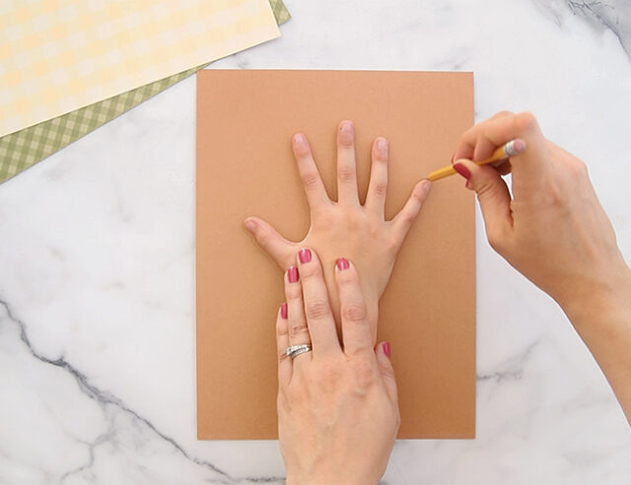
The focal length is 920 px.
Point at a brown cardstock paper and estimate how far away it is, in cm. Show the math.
Pixel: (279, 197)
Edge pixels: (312, 73), (359, 410)
Apparent span = sqrt((359 - 312)**2 + (410 - 73)**2) = 340 px
Real span ~ 26.6 cm
Distance from the camera = focal length * real span / apparent span = 920 * 26.6 / 340 = 72.0 cm
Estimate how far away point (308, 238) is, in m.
0.71
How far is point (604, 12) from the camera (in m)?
0.74
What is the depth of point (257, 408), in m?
0.72
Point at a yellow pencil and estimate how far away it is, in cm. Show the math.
Pixel: (495, 157)
Edge pixels: (427, 178), (525, 144)
Apparent span = sqrt((525 - 427)**2 + (178 - 144)**2) = 104 px
Real span ~ 6.5 cm
Distance from the camera = focal length * real span / apparent span = 920 * 6.5 / 104 = 57.5 cm
